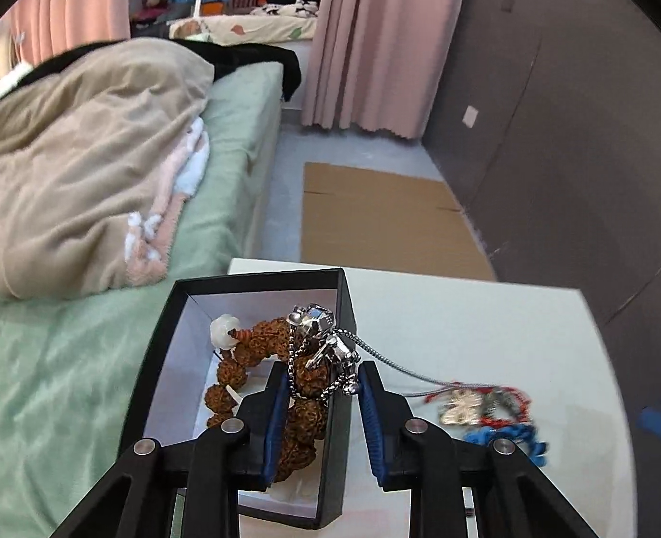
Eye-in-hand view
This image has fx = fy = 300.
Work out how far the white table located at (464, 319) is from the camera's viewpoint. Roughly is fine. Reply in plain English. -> The distance from the camera to the white table located at (464, 319) is 25 cm.
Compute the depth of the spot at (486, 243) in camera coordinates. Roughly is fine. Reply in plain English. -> The spot at (486, 243) appears at a camera distance of 102 cm.
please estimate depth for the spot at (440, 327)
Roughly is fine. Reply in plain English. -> The depth of the spot at (440, 327) is 24 cm.
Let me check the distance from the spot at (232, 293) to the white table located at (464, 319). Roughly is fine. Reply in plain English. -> distance from the spot at (232, 293) to the white table located at (464, 319) is roughly 20 cm
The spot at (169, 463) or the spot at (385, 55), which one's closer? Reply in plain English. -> Between the spot at (385, 55) and the spot at (169, 463), the one that comes first in depth is the spot at (169, 463).
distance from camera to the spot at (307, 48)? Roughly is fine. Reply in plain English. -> Relative to the camera, the spot at (307, 48) sits at a depth of 118 cm.
